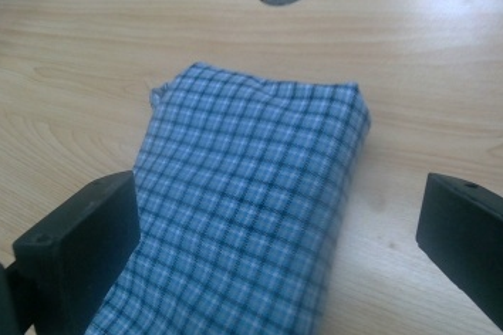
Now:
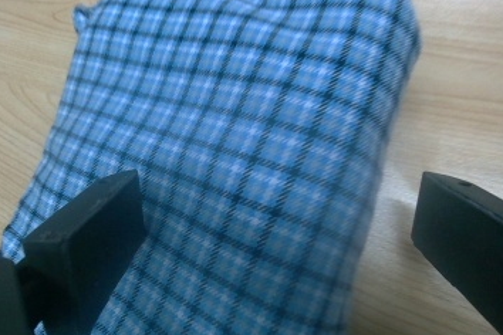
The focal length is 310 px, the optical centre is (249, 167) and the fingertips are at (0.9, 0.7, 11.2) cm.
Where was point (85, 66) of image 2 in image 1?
[160, 127]
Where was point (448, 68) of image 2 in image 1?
[395, 132]
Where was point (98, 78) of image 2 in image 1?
[169, 136]
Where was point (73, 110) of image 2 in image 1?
[150, 155]
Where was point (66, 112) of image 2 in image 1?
[145, 157]
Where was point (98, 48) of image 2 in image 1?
[170, 117]
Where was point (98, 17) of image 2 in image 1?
[170, 98]
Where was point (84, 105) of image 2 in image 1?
[159, 152]
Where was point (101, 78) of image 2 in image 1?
[171, 136]
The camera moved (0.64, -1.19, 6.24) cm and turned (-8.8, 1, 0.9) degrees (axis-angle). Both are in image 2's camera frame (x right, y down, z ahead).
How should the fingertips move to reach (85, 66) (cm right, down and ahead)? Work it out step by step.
In image 1: (160, 127)
Lens distortion: small
Without the rotation = (160, 127) rotated by (8.8, -1, -0.9) degrees = (150, 78)
Disparity in x = 150 - 85 = 65 px
Pixels from centre = 150 - 249 = -99 px
Depth = (focal length · move right - pixels from centre · move ahead) / disparity = (310 · 0.64 - (-99) · 6.24) / 65 = (198.4 - (-617.76)) / 65 = 816.16 / 65 = 12.6 cm
Right of the camera = (x - centre x) · depth / focal length = (85 - 249) · 12.6 / 310 = -6.7 cm
Down from the camera = (y - centre y) · depth / focal length = (66 - 167) · 12.6 / 310 = -4.1 cm
Offset = (right, down, depth) - fingertips = (-6.7, -4.1, 12.6) - (0.9, 0.7, 11.2) = (-7.6, -4.8, 1.4) cm
If I closed now, would that point be between the fingertips? no
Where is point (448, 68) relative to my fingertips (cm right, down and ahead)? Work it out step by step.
In image 1: (395, 132)
Lens distortion: small
Without the rotation = (395, 132) rotated by (8.8, -1, -0.9) degrees = (392, 81)
Disparity in x = 392 - 448 = -56 px
Pixels from centre = 392 - 249 = 143 px
Depth = (focal length · move right - pixels from centre · move ahead) / disparity = (310 · 0.64 - 143 · 6.24) / (-56) = (198.4 - 892.32) / (-56) = -693.92 / (-56) = 12.4 cm
Right of the camera = (x - centre x) · depth / focal length = (448 - 249) · 12.4 / 310 = 8.0 cm
Down from the camera = (y - centre y) · depth / focal length = (68 - 167) · 12.4 / 310 = -4.0 cm
Offset = (right, down, depth) - fingertips = (8.0, -4.0, 12.4) - (0.9, 0.7, 11.2) = (7.1, -4.7, 1.2) cm
If I closed now, would that point be between the fingertips? no
